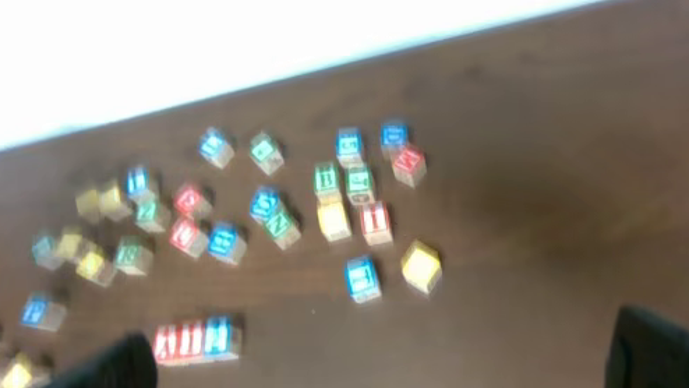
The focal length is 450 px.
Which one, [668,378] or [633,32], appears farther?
[633,32]

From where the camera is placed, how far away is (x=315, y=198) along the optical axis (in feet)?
1.911

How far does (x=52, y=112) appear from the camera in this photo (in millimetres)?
740

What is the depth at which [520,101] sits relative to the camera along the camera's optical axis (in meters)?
0.577

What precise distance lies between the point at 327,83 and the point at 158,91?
10.47 inches

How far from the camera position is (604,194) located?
0.487 m

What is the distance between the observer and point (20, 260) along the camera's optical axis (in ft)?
2.166

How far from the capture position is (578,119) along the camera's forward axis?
541 mm

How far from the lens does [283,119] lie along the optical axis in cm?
66.5

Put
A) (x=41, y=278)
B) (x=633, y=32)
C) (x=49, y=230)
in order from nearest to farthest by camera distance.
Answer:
(x=633, y=32), (x=41, y=278), (x=49, y=230)

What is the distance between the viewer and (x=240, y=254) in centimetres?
56.4

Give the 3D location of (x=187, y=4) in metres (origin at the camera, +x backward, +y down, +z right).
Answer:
(-0.593, -0.244, -0.202)

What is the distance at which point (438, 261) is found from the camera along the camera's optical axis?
1.539 ft

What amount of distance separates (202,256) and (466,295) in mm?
329

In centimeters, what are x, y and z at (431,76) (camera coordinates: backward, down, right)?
(-63.6, -16.7, 12.4)

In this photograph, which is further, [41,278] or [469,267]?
[41,278]

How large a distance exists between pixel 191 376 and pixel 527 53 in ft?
1.931

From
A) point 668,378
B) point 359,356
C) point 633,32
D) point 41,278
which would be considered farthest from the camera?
point 41,278

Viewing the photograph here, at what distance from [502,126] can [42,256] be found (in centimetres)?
62.4

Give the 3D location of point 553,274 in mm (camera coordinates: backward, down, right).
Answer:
(-460, 84, 218)

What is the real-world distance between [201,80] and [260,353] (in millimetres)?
423

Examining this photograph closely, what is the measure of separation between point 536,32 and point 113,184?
25.72 inches

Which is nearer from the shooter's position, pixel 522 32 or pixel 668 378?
pixel 668 378
